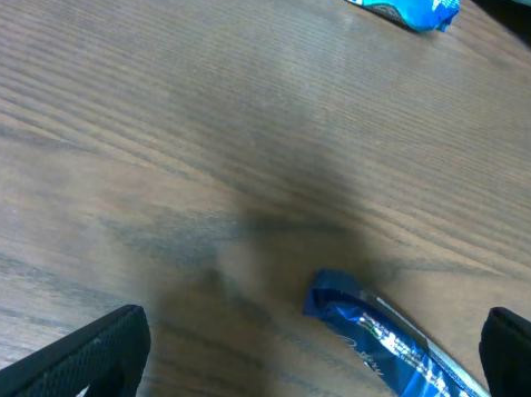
the blue-edged packet at (x=396, y=351) depth value ... 7 inches
required lateral move for the blue-edged packet at (x=396, y=351) ... right
